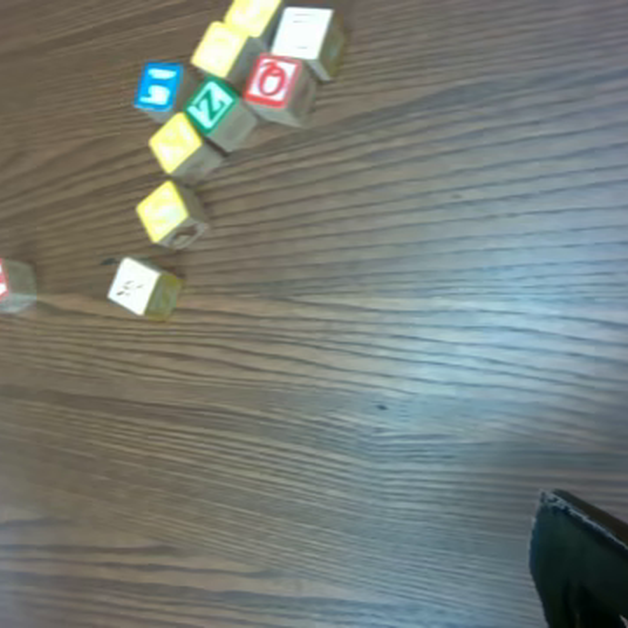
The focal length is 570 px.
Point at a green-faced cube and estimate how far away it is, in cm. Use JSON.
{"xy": [222, 119], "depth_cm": 34.3}
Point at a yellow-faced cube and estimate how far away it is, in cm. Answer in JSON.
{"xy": [173, 217], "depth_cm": 35.2}
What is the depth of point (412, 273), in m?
0.314
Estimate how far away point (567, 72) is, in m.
0.289
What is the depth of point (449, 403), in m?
0.298
